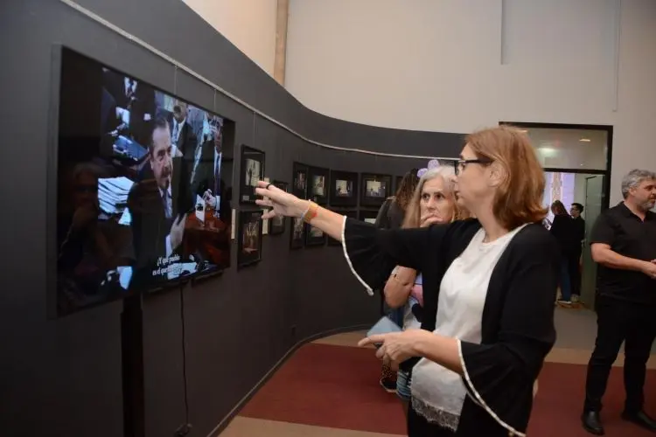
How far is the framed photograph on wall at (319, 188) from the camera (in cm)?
573.0
